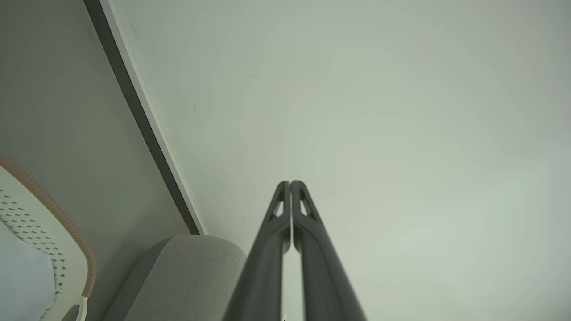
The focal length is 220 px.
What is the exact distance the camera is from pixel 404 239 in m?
0.913

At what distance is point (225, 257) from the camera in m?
0.636

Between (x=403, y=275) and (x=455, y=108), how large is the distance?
838 mm

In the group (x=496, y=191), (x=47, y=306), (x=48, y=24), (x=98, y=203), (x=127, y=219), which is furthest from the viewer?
(x=496, y=191)

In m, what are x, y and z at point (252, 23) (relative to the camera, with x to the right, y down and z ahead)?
(-0.077, -0.344, 0.505)

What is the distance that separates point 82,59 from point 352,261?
1.169 meters

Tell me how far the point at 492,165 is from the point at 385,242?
1.563 feet

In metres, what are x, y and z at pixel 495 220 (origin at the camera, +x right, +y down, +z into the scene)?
(0.827, 0.200, 0.826)

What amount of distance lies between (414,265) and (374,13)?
1.049 metres

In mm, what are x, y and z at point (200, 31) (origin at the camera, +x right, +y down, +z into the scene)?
(-204, -335, 519)

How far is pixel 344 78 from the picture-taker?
1.863ft

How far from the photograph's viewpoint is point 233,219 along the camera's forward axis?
89.1cm

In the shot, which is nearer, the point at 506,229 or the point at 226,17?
the point at 226,17

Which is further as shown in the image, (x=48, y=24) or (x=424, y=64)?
(x=424, y=64)

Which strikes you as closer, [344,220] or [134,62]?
[134,62]

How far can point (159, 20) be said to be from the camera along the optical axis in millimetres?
508

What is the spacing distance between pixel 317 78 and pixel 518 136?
0.643m

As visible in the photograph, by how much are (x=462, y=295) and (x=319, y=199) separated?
3.554 feet

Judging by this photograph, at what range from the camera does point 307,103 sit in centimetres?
60.9

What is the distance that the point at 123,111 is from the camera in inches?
23.86

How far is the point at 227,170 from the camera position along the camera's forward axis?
0.751 metres

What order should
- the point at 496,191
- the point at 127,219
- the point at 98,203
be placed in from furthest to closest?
the point at 496,191 > the point at 127,219 > the point at 98,203

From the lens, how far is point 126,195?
61.6cm
